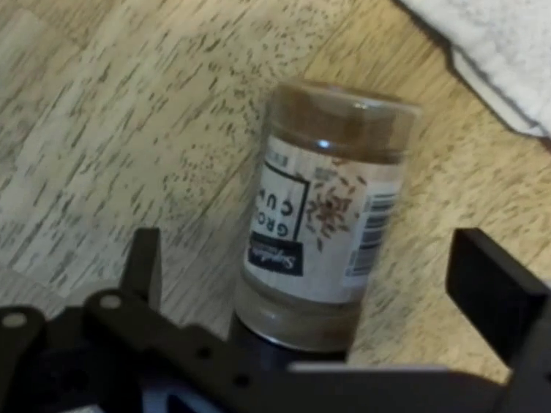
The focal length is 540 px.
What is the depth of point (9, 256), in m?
0.202
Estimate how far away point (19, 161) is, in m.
0.191
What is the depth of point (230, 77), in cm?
18.8
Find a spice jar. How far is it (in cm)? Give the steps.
Position in the image: (331, 207)
Edge pixels: (252, 214), (382, 241)
Size in pixels = √((382 − 252)² + (241 − 214)²) = 133 px
Real size ≈ 4.3 cm
Distance from the camera = focal length × real size / size in pixels = 540 × 4.3 / 133 = 17.5 cm
